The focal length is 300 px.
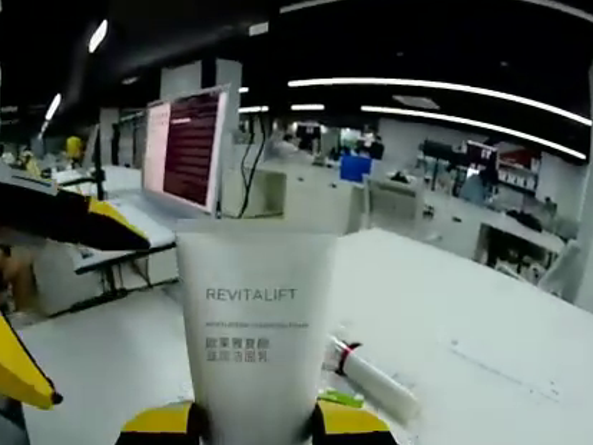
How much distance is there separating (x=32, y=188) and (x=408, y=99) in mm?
6596

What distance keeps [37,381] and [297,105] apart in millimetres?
6474

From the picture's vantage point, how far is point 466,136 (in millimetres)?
5212

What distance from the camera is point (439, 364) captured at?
404 millimetres

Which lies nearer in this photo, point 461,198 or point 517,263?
point 517,263

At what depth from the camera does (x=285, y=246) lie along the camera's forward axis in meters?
0.10

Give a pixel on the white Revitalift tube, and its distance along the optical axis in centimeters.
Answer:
(252,392), 9.4 centimeters

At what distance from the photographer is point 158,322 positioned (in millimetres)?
436

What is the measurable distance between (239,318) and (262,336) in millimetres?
10

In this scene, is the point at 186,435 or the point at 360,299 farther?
the point at 360,299

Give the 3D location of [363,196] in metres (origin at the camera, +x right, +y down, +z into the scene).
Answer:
(0.564, -0.227, 2.538)

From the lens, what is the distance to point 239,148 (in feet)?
12.22

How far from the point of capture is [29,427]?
0.583ft

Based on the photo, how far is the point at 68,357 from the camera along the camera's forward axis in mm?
309

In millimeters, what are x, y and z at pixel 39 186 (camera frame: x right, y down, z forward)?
(-151, -29, 134)

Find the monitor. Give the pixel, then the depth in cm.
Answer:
(194, 149), 54.2 cm

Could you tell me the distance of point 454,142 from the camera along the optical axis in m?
5.38

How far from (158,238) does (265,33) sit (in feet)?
1.15
